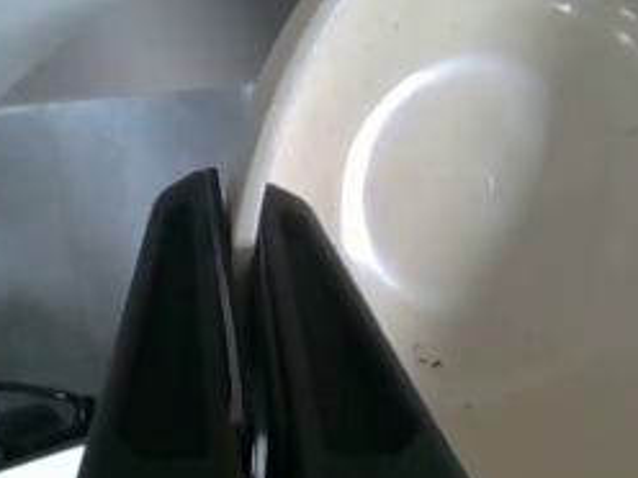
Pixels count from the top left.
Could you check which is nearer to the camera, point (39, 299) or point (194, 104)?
point (39, 299)

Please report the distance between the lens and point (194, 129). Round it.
94cm

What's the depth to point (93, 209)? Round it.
85cm

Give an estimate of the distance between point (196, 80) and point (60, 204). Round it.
19cm

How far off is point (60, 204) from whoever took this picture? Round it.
83cm

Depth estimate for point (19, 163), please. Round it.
81cm

